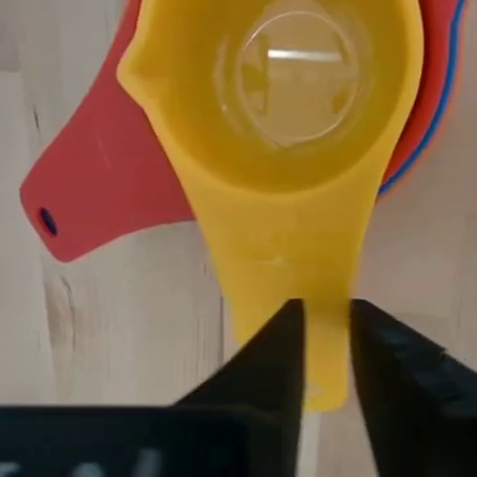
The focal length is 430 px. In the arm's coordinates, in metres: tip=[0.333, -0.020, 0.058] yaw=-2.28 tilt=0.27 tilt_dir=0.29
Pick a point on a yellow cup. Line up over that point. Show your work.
Yellow cup: at (265, 111)
Where the gripper would land: (331, 313)
Gap right in the picture ≈ -0.023 m
Gap up in the picture ≈ 0.051 m
Picture right, in the arm's axes = (cos(yaw), sin(yaw)) = (cos(-2.28), sin(-2.28)) = (-0.651, -0.759)
Picture up, in the arm's axes = (-sin(yaw), cos(yaw)) = (0.759, -0.651)
Move = gap right · picture right + gap up · picture up = -0.023 · (-0.651, -0.759) + 0.051 · (0.759, -0.651) = (0.054, -0.016) m
Goal = tip + move = (0.333, -0.020) + (0.054, -0.016) = (0.387, -0.036) m
Distance to move = √(0.054² + (-0.016)²) = 0.056 m
Already lined up (within 0.02 m)? 0.056 ≥ 0.02, so no
